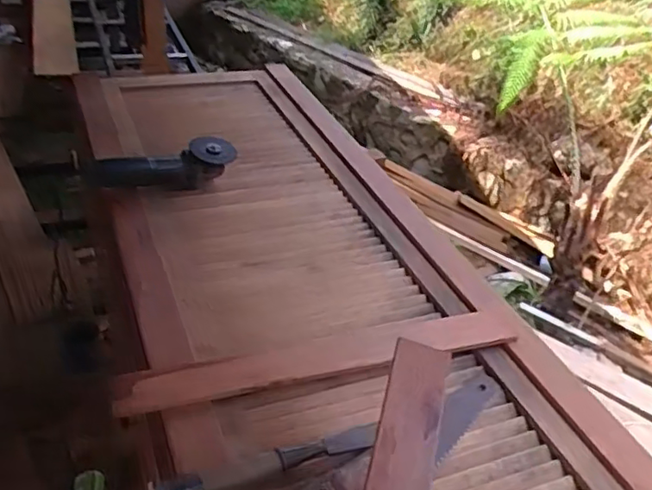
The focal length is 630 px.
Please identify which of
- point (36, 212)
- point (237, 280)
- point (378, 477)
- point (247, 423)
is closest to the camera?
point (378, 477)

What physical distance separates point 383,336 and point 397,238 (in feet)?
0.940

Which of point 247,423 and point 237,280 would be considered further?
point 237,280

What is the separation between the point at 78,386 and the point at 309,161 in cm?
88.5

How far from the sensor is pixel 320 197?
134.7cm

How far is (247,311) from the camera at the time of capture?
103.6 centimetres

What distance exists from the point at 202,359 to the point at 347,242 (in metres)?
0.417

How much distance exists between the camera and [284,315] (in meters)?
1.025

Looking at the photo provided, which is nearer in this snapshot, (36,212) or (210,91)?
(210,91)

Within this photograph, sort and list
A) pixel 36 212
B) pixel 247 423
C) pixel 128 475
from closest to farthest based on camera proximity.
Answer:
pixel 247 423, pixel 128 475, pixel 36 212

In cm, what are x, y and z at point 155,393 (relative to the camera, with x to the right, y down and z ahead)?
(-22.8, 19.9, 84.4)

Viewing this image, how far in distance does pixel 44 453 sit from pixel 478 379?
114.5 cm

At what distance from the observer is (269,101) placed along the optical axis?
5.714 ft

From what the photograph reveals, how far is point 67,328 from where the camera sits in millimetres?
1759

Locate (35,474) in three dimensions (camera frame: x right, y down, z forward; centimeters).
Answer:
(-68.8, 54.3, 149.6)

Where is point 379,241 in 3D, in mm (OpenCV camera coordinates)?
(104, -6, 1220)

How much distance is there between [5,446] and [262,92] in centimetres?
111.8

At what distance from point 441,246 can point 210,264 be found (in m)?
0.452

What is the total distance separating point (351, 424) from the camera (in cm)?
87.0

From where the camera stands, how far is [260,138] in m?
1.533

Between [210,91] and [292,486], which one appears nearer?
[292,486]

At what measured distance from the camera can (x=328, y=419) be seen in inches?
34.21

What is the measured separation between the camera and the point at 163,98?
1641 millimetres
